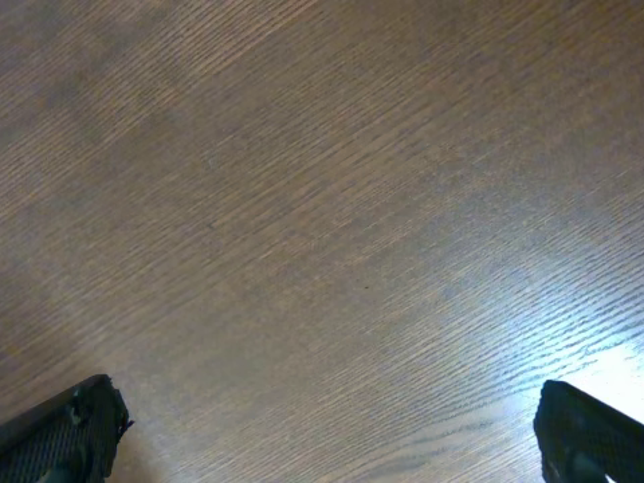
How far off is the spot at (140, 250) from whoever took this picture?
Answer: Estimated at 27.7 centimeters.
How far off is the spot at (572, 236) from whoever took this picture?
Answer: Estimated at 25.8 centimeters.
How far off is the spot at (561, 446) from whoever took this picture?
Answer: Estimated at 8.4 centimeters.
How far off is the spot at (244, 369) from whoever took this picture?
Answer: Estimated at 28.2 centimeters.
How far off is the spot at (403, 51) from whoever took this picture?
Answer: Estimated at 25.2 centimeters.
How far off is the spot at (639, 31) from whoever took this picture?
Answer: Estimated at 24.1 centimeters.
